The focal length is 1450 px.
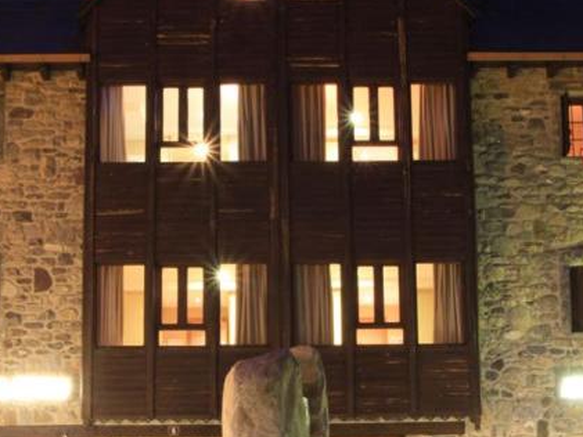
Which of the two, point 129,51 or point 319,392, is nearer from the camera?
point 319,392

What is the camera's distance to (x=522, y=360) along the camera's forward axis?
22602 mm

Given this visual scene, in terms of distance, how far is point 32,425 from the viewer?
72.7 ft

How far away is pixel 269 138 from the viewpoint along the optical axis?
22.9 metres

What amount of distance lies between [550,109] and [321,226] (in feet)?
13.7

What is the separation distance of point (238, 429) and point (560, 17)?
13.1 m

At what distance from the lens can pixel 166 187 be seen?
894 inches

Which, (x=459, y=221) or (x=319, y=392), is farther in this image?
(x=459, y=221)

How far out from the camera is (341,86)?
23.1m

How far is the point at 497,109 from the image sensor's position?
23367mm

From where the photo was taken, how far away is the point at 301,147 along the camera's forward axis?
22944 millimetres

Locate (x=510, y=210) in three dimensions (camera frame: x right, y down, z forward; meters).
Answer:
(3.46, -0.12, 23.03)

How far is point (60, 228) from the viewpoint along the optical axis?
22813mm

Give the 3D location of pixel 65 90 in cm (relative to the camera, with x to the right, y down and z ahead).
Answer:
(-362, -205, 2325)

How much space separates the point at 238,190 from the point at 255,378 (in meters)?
9.68

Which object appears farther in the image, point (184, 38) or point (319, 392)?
point (184, 38)

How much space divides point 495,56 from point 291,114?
333 centimetres

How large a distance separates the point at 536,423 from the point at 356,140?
523 centimetres

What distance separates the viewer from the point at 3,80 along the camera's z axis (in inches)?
913

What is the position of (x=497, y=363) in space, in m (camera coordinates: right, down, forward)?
(3.21, 2.25, 22.59)

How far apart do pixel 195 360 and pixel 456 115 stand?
560 cm
